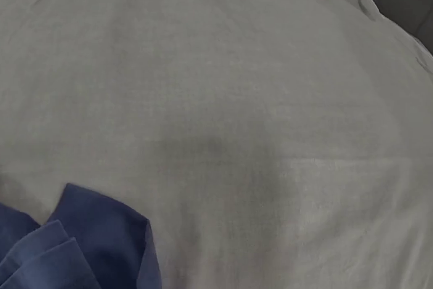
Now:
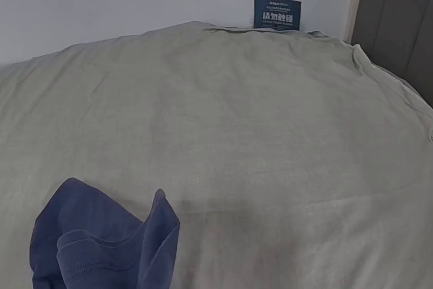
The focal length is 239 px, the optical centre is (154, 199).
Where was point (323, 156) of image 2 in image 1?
[356, 95]
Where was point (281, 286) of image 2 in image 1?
[322, 287]
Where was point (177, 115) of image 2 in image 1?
[150, 19]
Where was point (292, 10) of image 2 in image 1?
out of view
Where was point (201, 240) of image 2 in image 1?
[199, 211]
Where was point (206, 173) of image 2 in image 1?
[199, 95]
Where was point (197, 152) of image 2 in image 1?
[183, 64]
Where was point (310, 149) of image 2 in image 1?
[339, 83]
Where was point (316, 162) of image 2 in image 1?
[350, 101]
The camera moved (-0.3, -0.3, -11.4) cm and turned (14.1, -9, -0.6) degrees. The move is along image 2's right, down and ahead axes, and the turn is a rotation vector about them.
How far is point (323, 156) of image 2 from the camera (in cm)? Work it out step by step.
Same point in image 1: (356, 95)
Lens distortion: too large to triangulate
Depth by eye ≈ 26.6 cm
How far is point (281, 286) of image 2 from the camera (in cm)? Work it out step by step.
Same point in image 1: (322, 287)
Lens distortion: too large to triangulate
Depth by eye ≈ 19.7 cm
